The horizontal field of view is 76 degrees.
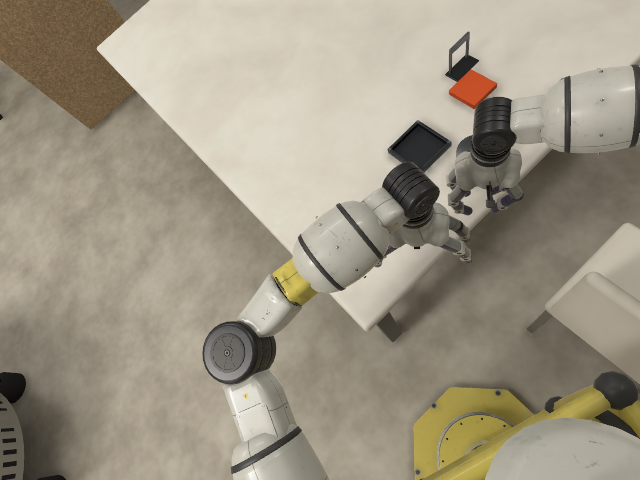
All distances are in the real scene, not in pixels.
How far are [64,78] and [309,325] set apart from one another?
2430mm

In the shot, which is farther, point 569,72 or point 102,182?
point 102,182

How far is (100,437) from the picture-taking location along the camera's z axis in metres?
2.229

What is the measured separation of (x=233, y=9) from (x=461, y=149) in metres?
1.462

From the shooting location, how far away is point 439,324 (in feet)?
6.408

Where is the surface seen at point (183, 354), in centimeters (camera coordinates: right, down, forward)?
(-76.2, 63.9, 227.2)

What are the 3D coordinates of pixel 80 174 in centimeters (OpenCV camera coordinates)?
(-179.5, -49.1, 305.2)

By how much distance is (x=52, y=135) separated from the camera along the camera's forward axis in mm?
3317

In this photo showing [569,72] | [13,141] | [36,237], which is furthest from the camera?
[13,141]

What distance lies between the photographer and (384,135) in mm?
1538

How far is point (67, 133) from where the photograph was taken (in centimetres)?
327.3

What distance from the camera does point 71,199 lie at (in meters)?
2.980

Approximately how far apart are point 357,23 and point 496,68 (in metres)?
0.646

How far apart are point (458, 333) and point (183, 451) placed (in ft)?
4.914

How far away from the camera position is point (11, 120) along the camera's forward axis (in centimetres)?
355.4

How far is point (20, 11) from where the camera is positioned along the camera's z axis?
2447 mm

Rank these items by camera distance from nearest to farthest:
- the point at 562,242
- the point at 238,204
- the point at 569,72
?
the point at 569,72, the point at 562,242, the point at 238,204

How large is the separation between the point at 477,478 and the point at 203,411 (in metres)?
1.817

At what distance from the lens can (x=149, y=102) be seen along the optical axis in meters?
1.985

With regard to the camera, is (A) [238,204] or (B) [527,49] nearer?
(B) [527,49]

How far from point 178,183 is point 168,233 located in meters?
0.365

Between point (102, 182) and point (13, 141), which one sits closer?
point (102, 182)

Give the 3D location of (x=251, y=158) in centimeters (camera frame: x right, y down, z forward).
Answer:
(-28.2, -33.6, 167.7)
